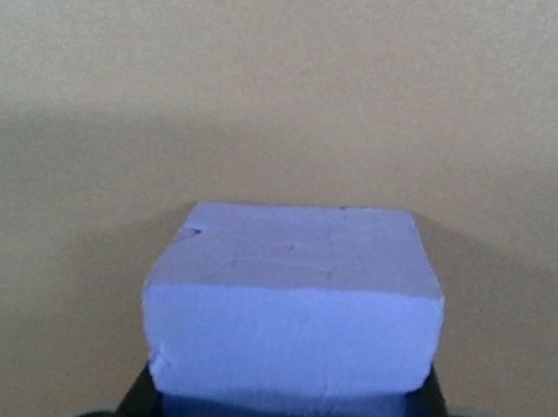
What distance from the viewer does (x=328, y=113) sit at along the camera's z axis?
0.173 m

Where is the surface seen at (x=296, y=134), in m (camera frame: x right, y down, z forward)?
(0.005, -0.021, 0.175)

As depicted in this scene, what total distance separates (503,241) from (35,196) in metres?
0.135

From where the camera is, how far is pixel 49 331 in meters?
0.198

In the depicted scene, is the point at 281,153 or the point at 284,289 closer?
the point at 284,289

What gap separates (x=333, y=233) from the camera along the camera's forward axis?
156 millimetres

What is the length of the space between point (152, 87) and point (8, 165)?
4.8 cm

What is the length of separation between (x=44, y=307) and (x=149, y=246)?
0.038 m

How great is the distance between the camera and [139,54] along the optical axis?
17.5cm

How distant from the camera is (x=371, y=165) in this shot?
175 mm

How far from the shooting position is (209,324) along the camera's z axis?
0.127 m

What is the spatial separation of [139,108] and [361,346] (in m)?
0.094

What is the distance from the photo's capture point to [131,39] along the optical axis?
17.4 centimetres

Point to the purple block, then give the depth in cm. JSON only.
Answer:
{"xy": [294, 313], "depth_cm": 12.5}

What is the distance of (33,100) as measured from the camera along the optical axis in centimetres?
18.2

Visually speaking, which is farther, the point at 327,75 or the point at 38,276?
the point at 38,276

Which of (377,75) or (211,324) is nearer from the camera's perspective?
(211,324)

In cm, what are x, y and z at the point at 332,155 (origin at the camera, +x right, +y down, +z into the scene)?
(1.5, -1.5, 17.6)
